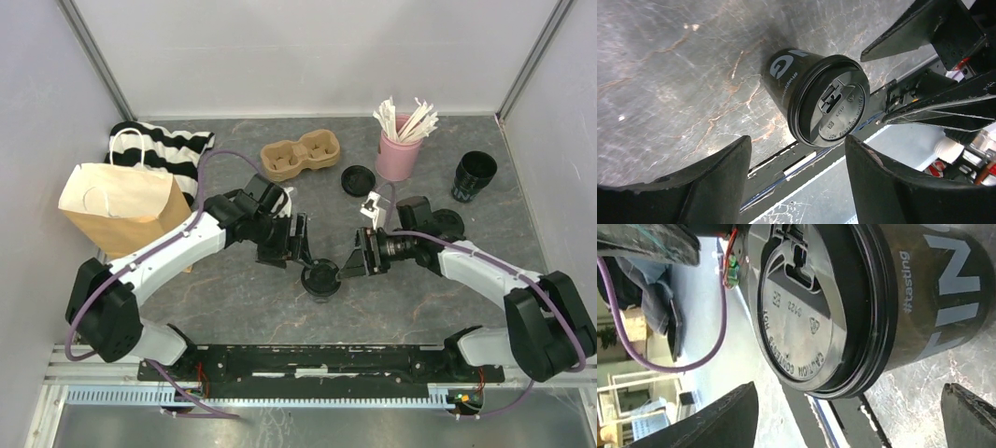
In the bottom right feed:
(1) Measured only along the gripper's pointing direction, how far away from the fingertips is the lidded black cup near (925,300)? Roughly is fine.
Solution: Projected onto the approach axis, the distance from the fingertips to the lidded black cup near (925,300) comes to 3 cm.
(2) need to line the fingers up with the lidded black cup near (925,300), which way, left or right?
Solution: Relative to my fingers, the lidded black cup near (925,300) is on my right.
